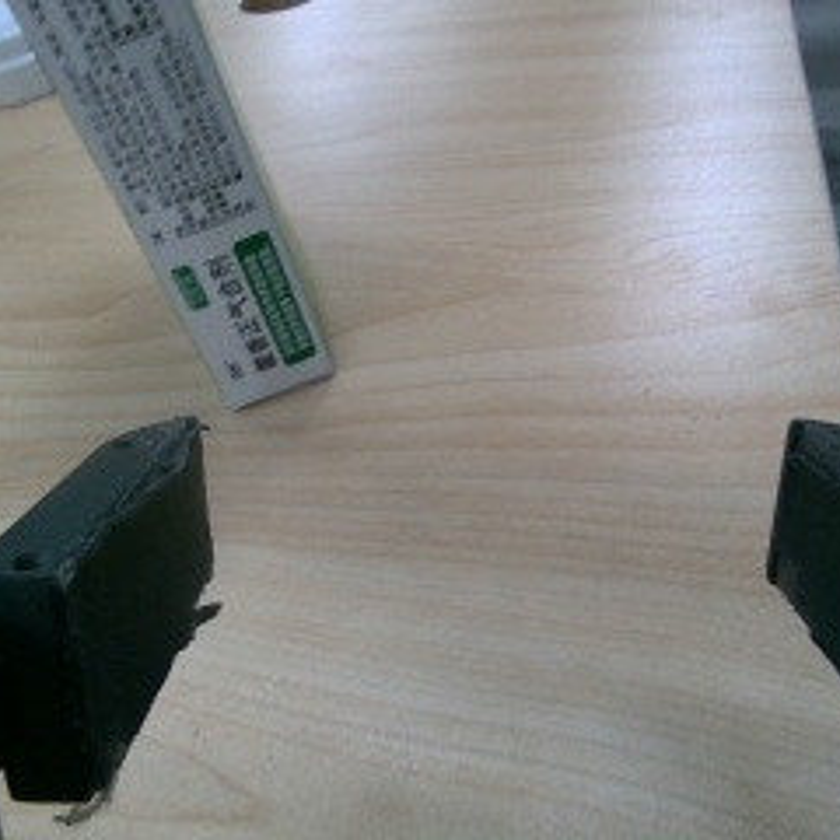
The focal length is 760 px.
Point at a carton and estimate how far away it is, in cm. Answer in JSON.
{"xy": [187, 194], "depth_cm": 14.9}
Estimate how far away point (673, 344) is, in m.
0.179
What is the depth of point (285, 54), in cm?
35.3
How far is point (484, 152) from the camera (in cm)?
25.8
